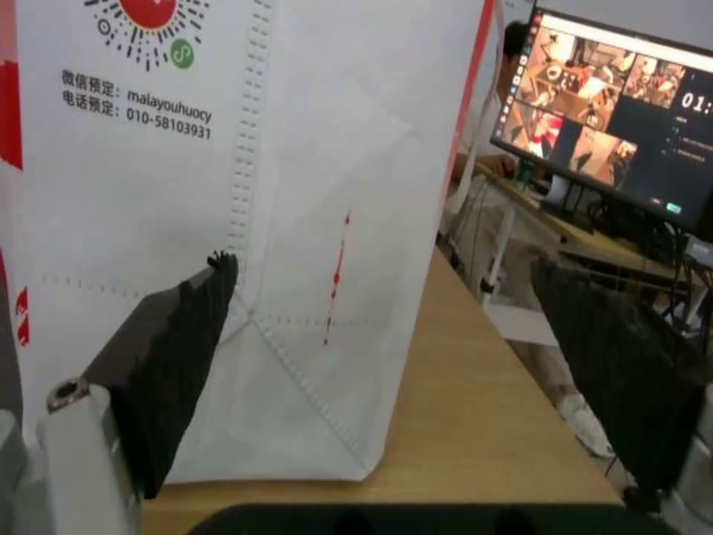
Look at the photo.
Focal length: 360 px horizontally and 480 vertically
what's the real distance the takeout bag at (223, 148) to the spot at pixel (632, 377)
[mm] 165 mm.
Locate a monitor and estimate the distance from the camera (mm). (616, 163), 1100 mm
